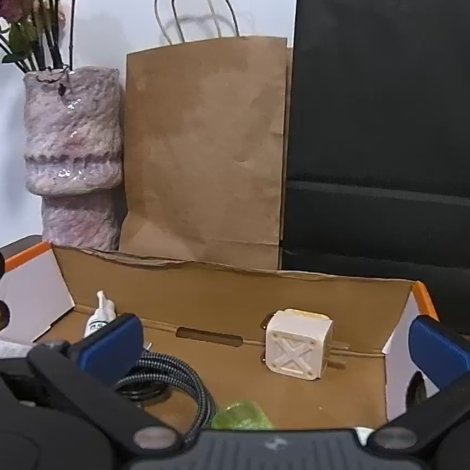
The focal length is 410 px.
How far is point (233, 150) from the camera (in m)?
0.405
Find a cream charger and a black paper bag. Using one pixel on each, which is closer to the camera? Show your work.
Cream charger: at (297, 344), depth ≈ 27.3 cm
Black paper bag: at (428, 132), depth ≈ 31.5 cm
Compare the depths: 27.3 < 31.5
Closer: cream charger
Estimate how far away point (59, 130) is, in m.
0.397
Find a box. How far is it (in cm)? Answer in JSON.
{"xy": [233, 284], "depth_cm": 31.3}
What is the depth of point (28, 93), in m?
0.391
